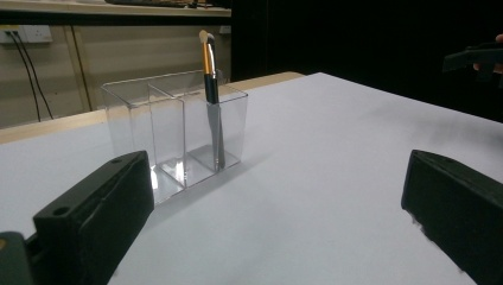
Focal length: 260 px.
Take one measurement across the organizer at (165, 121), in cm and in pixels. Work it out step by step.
Real span: about 13.0 cm
Edge pixels: (114, 145), (244, 127)
Span in the image = sqrt((244 - 114)^2 + (145 - 127)^2) = 131 px
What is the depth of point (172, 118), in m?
0.214
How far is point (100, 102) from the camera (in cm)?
141.9
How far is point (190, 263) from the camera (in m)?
0.194
